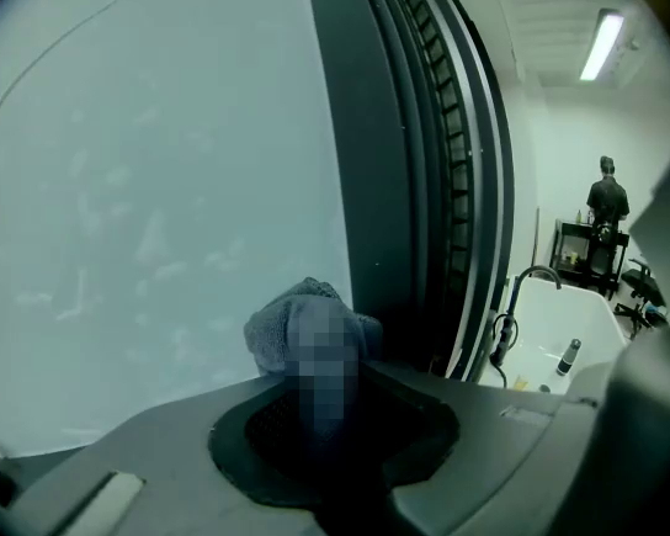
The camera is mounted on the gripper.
Between the cloth at pixel [281, 325] and the spot at [393, 280], what's the distance? Round it.
Answer:
roughly 8 cm
Does the cloth at pixel [281, 325] sit beyond the 20 cm mark from the camera?
Answer:
no
If I'm looking through this camera, how far away is the spot at [303, 176]? Round it.
Answer:
roughly 11 cm
How much farther away does the spot at [393, 280] sit than the spot at [229, 334]? Round it.
Answer:
roughly 3 cm
How far does the camera sit from the spot at [205, 357]? Round it.
Answer:
roughly 9 cm
From where this photo was taken, how far away is the spot at [341, 428]? Round it.
Answer:
roughly 8 cm
Taking 6 cm as the threshold, is the spot at [334, 404] beyond it from the camera?
Answer:
yes
Any idea how far the spot at [229, 334] is from the spot at [334, 404]? Round it.
Answer:
roughly 7 cm
